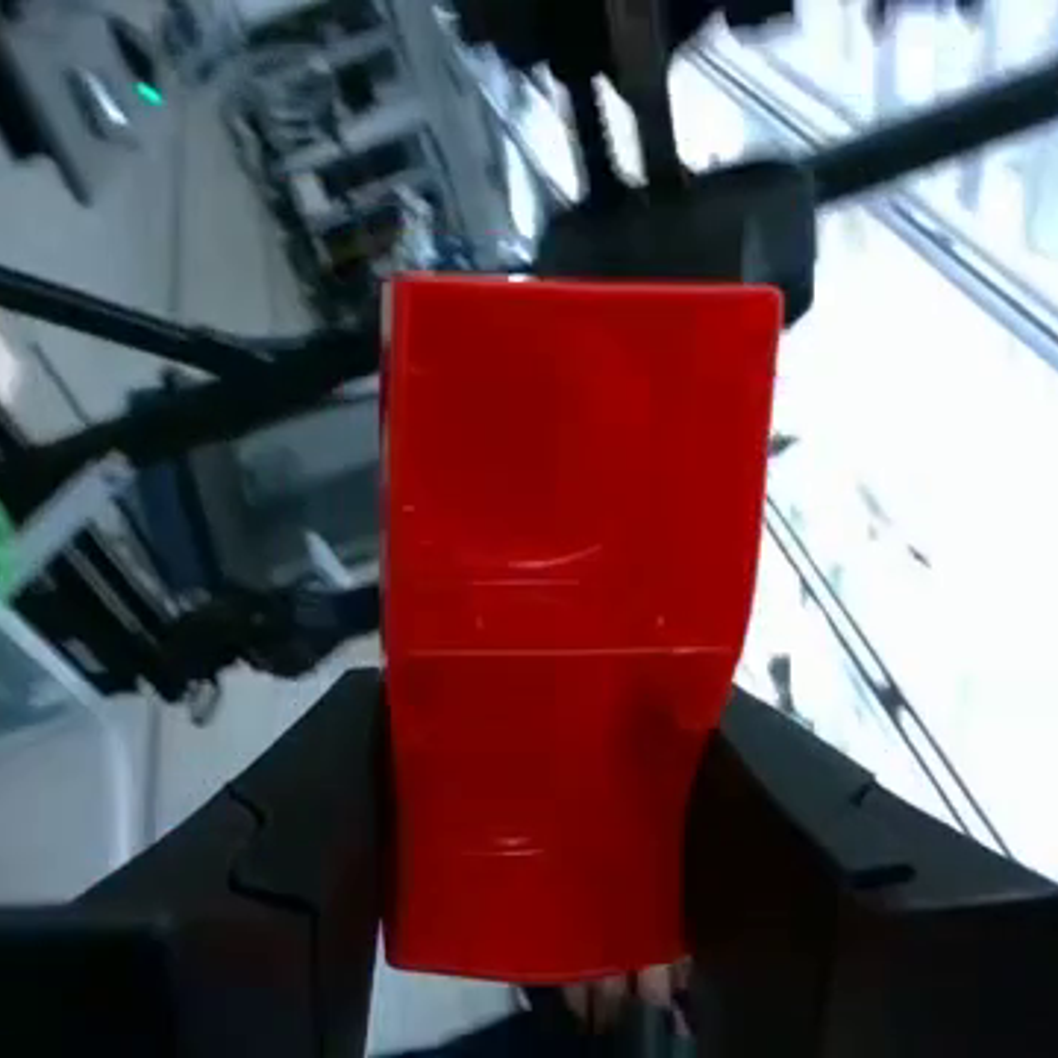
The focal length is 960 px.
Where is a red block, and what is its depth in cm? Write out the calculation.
Position in the image: (568, 592)
Edge pixels: (563, 987), (584, 282)
Span in the image = sqrt((584 - 563)^2 + (987 - 282)^2) = 705 px
Real span ≈ 6.4 cm
Distance = focal length * real span / span in the image = 960 * 6.4 / 705 = 8.7 cm
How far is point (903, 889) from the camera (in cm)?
5.9
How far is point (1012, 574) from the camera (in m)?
2.97
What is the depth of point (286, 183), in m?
5.45
